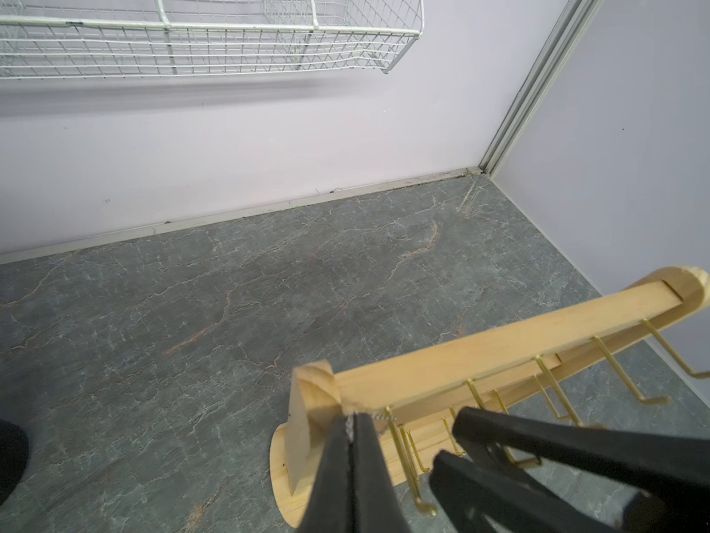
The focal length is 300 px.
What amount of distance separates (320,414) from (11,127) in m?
0.486

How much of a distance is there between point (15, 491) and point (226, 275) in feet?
0.920

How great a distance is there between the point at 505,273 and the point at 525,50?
0.402m

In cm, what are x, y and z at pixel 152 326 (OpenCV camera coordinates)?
(-26.3, 7.3, 37.8)

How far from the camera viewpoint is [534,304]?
1.710 ft

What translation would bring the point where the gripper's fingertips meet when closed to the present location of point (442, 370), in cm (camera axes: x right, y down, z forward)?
(3.9, -0.9, 3.0)

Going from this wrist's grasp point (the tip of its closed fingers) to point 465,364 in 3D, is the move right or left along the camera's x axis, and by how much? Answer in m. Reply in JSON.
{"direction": "right", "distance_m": 0.050}

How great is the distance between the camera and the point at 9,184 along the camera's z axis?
36.2 cm

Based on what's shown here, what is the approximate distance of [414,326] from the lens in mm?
453

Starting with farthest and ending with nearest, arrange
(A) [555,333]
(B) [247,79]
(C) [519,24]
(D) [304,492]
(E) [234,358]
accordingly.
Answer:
(C) [519,24]
(B) [247,79]
(E) [234,358]
(D) [304,492]
(A) [555,333]

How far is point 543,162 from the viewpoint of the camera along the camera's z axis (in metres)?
0.670

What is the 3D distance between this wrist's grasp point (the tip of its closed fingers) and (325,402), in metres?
0.012

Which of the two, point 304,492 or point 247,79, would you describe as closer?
point 304,492

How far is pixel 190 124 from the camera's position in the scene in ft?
1.337

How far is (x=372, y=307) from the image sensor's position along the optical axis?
1.502ft

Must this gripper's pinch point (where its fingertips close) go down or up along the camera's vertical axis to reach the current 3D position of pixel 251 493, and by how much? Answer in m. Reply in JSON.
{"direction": "down", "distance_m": 0.167}

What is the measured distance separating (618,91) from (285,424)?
0.734 meters

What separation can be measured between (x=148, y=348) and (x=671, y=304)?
1.575 feet

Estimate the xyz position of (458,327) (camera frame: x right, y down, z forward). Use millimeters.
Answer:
(158, 87, 466)

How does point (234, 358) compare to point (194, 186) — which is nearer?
point (234, 358)

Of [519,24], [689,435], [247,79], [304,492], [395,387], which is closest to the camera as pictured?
[395,387]

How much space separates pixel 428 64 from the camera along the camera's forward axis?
0.505 meters

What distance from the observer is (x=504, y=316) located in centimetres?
49.6

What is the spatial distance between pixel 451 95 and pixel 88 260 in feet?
2.168

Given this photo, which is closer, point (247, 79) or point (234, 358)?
point (234, 358)

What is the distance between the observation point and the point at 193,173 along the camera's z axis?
17.98 inches

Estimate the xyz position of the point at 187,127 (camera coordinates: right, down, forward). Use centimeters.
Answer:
(-23.5, -18.2, 40.8)
